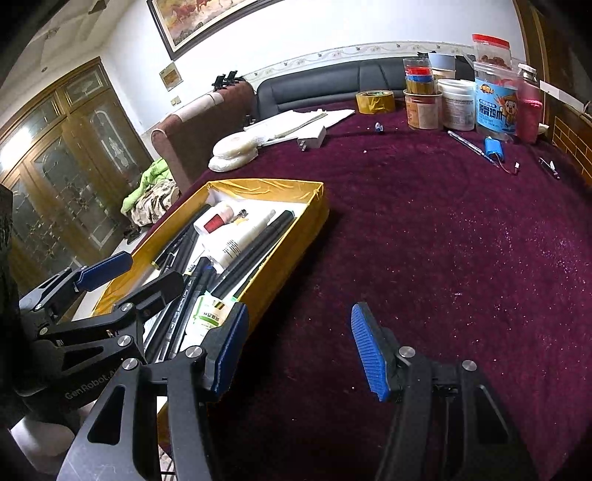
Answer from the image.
Where along the depth axis is pixel (339, 226), counting from the camera? I need it in m. Roughly is fine.
0.26 meters
Which is the more distant of pixel (408, 336) and pixel (268, 90)?
Pixel (268, 90)
Camera-to-pixel (116, 348) range? I need it in m. Roughly is fine.
0.07 meters
Pixel (390, 204) from pixel (339, 226), distance? I need it in m. Roughly is fine.
0.07 meters
Tell me the distance from the viewpoint to pixel (394, 299). I need it in m. Roughly is fine.
0.18 meters
What depth does the camera see pixel (125, 125) at? I need it in m. Roughly is fine.
2.18 meters
How far from the camera would you say pixel (390, 204) is? I need it in m. Roughly is fine.
0.26 meters
